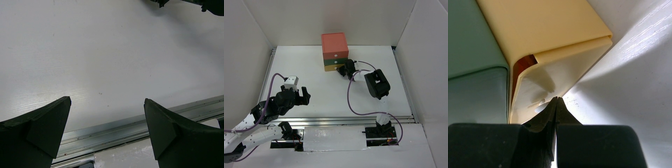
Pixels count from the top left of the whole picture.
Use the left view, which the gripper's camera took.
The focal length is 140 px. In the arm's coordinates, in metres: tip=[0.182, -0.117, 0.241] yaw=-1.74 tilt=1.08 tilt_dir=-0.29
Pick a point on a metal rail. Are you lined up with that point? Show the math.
Metal rail: at (140, 126)
Spot straight below the gripper: (91, 106)
Offset right in the image ≈ 0.142 m
Offset up in the image ≈ -0.054 m
Image right, in the arm's axes = (cos(yaw), sin(yaw)) = (cos(-1.74), sin(-1.74)) = (-0.168, -0.986)
Image up, in the arm's axes = (-sin(yaw), cos(yaw)) = (0.986, -0.168)
Move = offset right × image right + offset up × image up = 0.142 × (-0.168, -0.986) + (-0.054) × (0.986, -0.168) = (-0.077, -0.131) m
Goal = tip + move = (0.182, -0.117) + (-0.077, -0.131) = (0.105, -0.248) m
Distance to move = √((-0.077)² + (-0.131)²) = 0.152 m
Lined up (within 0.02 m)? 0.152 ≥ 0.02, so no
